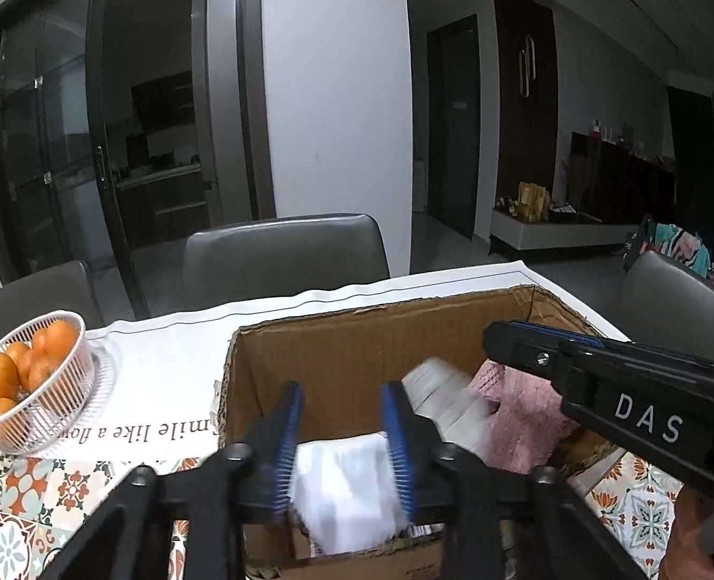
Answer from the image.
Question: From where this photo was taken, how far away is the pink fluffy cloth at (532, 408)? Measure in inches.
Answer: Depth: 6.3in.

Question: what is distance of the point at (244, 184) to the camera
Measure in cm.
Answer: The camera is 129.0cm from the point at (244, 184).

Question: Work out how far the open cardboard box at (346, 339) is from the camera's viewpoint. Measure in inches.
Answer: It's about 8.5in away.

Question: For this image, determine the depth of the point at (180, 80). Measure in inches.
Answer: Around 94.2in.

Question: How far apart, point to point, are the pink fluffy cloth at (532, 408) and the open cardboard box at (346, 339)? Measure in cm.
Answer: Roughly 12.7cm in a straight line.

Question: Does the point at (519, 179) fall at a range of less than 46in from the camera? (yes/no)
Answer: no

